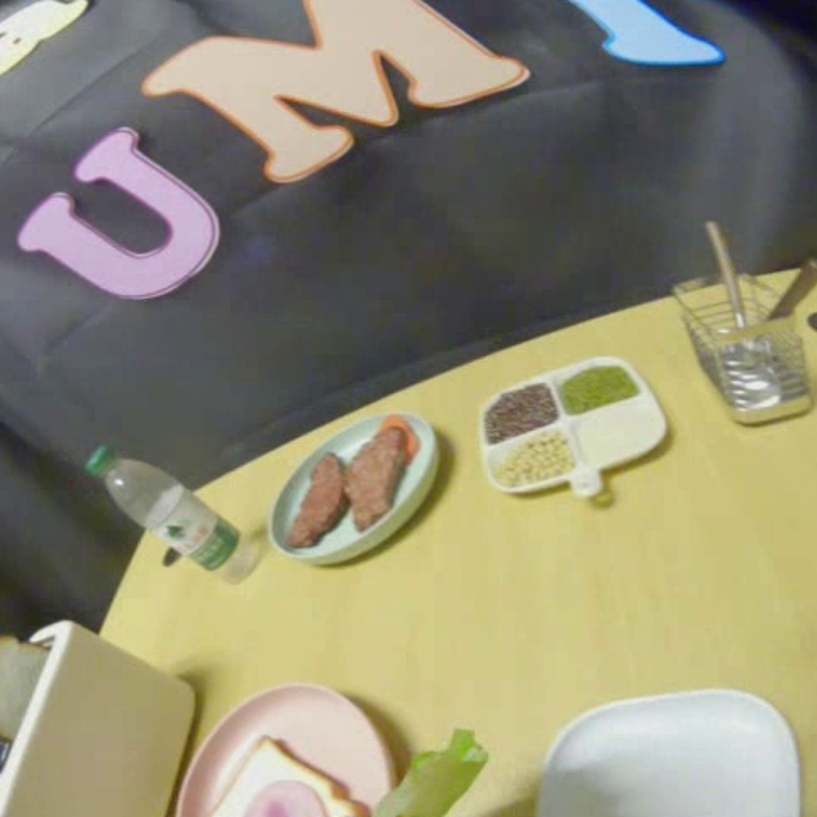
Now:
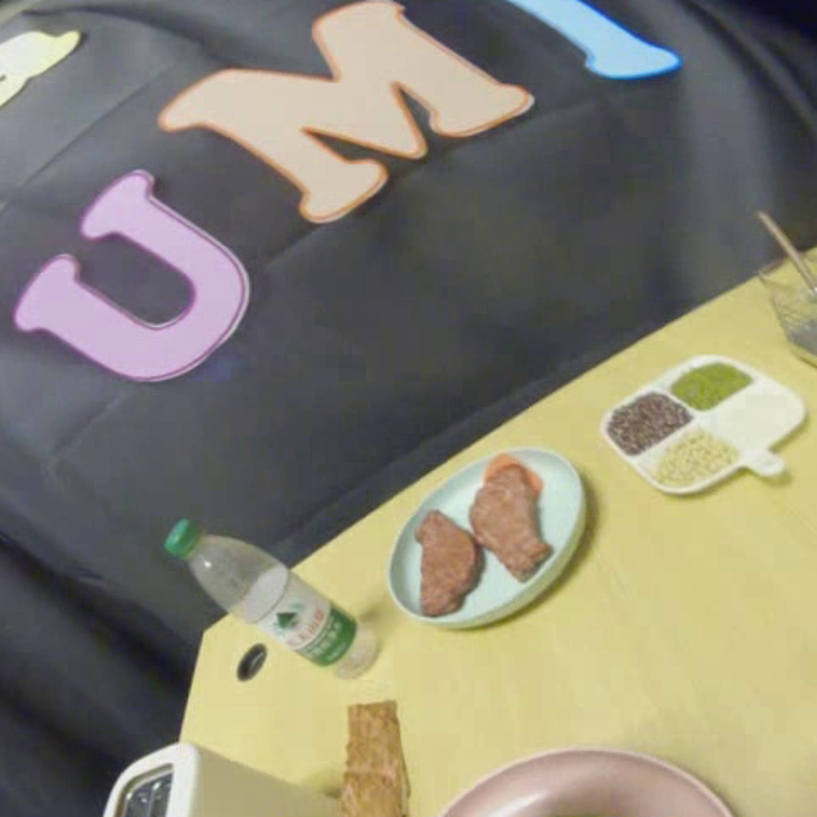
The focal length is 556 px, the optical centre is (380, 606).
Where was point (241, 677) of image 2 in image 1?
[164, 565]
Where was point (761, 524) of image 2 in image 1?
[560, 539]
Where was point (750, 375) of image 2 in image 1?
[637, 388]
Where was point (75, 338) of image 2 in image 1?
[69, 259]
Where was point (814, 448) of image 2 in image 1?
[653, 479]
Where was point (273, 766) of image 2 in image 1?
[149, 651]
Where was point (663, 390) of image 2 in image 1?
[552, 384]
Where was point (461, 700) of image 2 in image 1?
[291, 623]
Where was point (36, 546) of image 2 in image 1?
[21, 431]
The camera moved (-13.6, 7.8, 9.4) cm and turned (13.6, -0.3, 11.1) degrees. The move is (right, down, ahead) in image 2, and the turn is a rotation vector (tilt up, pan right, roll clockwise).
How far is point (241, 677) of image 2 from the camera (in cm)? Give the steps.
In image 1: (164, 565)
Lens distortion: too large to triangulate
Depth by eye ≈ 67.9 cm
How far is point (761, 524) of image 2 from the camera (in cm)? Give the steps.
In image 1: (560, 539)
Lens distortion: too large to triangulate
Depth by eye ≈ 33.2 cm
